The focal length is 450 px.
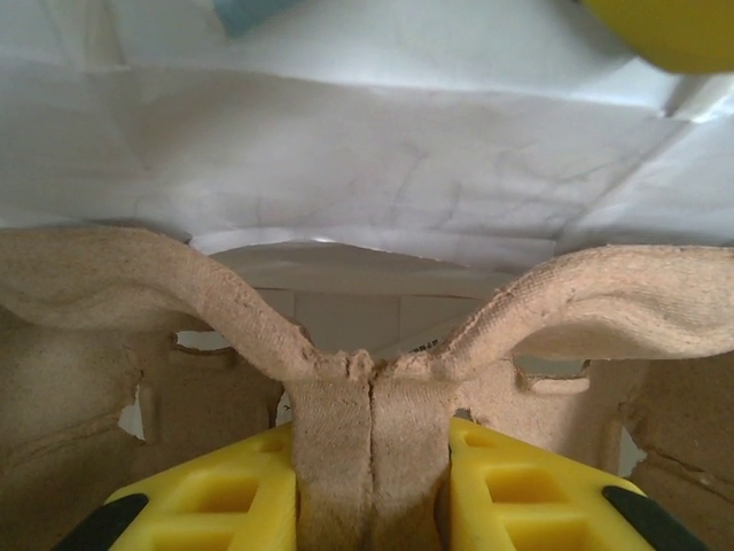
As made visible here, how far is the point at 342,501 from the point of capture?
0.065m

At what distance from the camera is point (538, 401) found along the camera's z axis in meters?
0.103

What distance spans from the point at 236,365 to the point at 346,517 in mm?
48

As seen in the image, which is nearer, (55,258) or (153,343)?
(55,258)

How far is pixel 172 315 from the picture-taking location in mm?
86

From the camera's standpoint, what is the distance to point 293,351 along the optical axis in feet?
0.216

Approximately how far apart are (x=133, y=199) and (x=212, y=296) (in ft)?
0.074

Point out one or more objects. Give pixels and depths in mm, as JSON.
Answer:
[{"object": "pulp cup carrier", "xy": [367, 402], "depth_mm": 66}]

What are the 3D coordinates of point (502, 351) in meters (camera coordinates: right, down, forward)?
(0.020, 0.012, 0.068)

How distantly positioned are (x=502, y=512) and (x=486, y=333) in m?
0.023

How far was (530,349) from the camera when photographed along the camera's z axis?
3.46 inches

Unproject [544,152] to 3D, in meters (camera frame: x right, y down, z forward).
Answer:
(0.025, -0.018, 0.065)

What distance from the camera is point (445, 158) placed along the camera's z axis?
0.219 feet

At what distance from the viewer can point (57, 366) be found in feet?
0.329

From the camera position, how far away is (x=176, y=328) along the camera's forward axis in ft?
0.310

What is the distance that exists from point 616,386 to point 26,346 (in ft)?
0.440

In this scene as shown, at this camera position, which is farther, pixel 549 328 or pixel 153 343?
pixel 153 343
